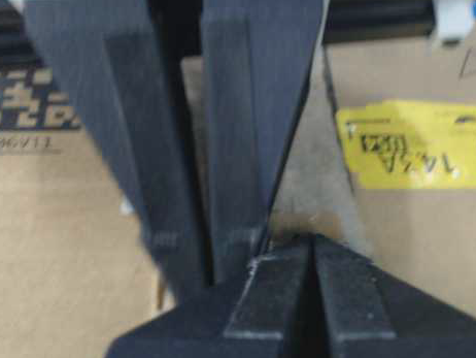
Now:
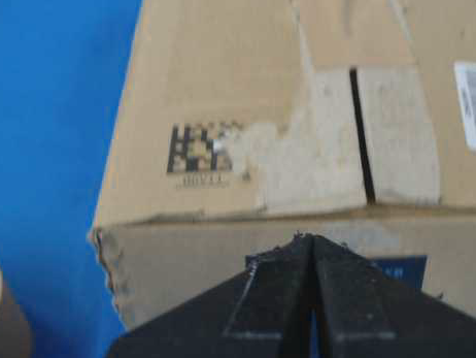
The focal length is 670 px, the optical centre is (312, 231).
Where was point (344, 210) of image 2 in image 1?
out of view
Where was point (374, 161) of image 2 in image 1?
out of view
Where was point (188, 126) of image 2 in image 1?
out of view
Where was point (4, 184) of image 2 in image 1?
out of view
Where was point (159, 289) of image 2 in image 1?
out of view
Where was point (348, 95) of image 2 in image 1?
out of view
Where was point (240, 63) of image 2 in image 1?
out of view
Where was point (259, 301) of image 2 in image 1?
on the gripper
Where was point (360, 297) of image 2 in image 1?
on the gripper
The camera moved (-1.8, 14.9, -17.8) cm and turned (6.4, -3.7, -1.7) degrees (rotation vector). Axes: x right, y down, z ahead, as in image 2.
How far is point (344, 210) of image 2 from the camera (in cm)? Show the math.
Same point in image 1: out of view, so can't triangulate
Estimated depth ≈ 25.3 cm
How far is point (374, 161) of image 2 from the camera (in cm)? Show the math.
Same point in image 1: out of view, so can't triangulate
Estimated depth ≈ 26.7 cm
